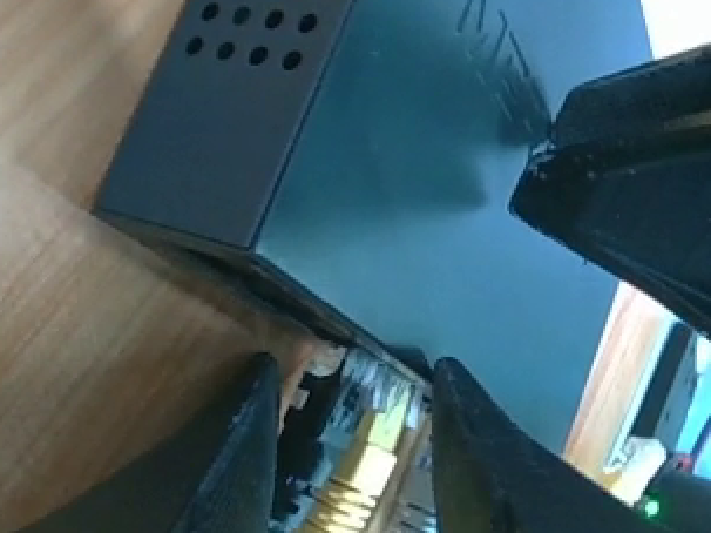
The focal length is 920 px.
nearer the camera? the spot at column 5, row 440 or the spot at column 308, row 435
the spot at column 5, row 440

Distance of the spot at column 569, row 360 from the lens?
about 21.7 cm

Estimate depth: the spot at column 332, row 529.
about 15.4 cm

